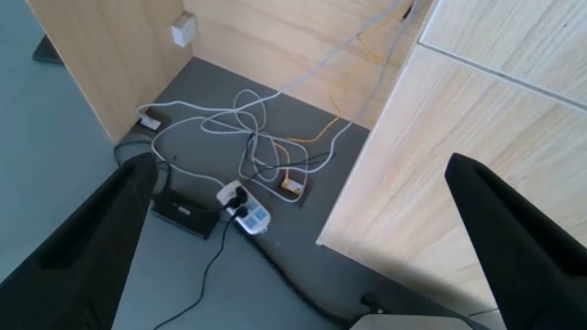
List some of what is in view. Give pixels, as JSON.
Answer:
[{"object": "floor cables", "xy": [257, 137]}]

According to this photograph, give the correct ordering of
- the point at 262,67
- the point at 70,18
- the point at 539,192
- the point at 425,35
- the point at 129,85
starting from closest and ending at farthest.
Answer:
1. the point at 425,35
2. the point at 539,192
3. the point at 70,18
4. the point at 129,85
5. the point at 262,67

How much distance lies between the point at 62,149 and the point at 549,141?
4.371 feet

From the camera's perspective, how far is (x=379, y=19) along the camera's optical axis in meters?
1.035

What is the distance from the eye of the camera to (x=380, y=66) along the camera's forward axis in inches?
45.14

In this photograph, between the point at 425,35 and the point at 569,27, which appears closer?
the point at 569,27

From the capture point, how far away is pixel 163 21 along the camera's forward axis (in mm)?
1226

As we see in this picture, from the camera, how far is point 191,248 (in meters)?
1.124

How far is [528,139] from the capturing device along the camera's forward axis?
20.74 inches

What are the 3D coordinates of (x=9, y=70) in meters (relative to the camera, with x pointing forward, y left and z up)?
(1.370, 1.062, 0.355)

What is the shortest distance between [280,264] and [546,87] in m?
0.850

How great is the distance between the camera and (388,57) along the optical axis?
43.71 inches

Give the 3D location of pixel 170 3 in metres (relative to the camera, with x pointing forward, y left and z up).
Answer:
(1.222, 0.400, 0.522)

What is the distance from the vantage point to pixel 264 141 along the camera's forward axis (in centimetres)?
131.0

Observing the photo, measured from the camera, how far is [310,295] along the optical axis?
1.095m

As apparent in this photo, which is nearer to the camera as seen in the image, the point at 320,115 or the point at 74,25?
the point at 74,25

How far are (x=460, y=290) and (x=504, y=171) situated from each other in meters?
0.511

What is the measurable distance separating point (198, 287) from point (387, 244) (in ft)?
1.804
